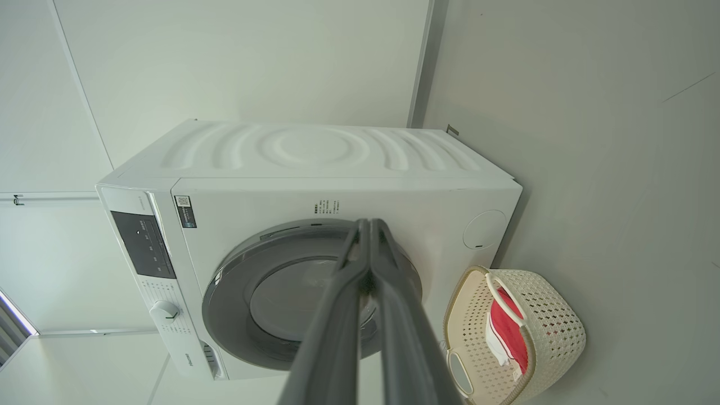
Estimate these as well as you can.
**Tell me the distance from the viewpoint to pixel column 79, row 279.
Options: 1470 mm | 2279 mm**
1470 mm

**what depth is pixel column 463, row 234 at
Options: 987 mm | 596 mm**
596 mm

**From this vantage point, how far off is pixel column 502, row 219?
Options: 2592 mm | 1242 mm | 595 mm | 5412 mm**
595 mm

**Depth of pixel column 187, row 192 from the viewer?
Options: 468 mm | 813 mm**
468 mm

